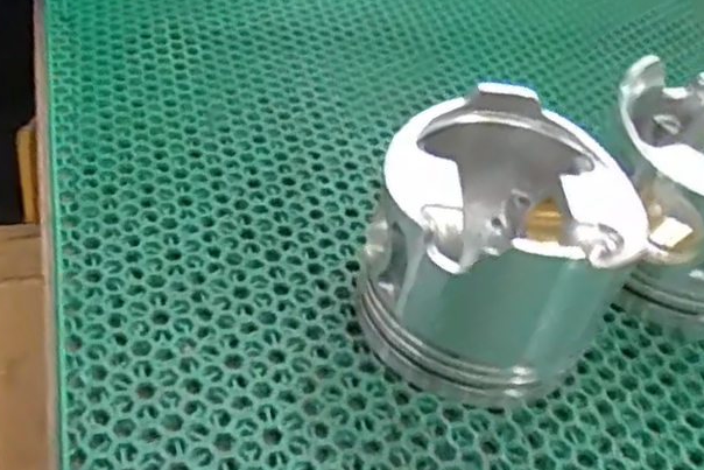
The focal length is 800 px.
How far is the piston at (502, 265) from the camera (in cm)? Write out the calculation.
Edges: (565, 117), (399, 376)
Actual span ~ 14.3 cm
Span in pixels = sqrt((565 - 399)**2 + (376 - 117)**2) = 308 px
Depth = focal length * actual span / span in pixels = 800 * 14.3 / 308 = 37.1 cm
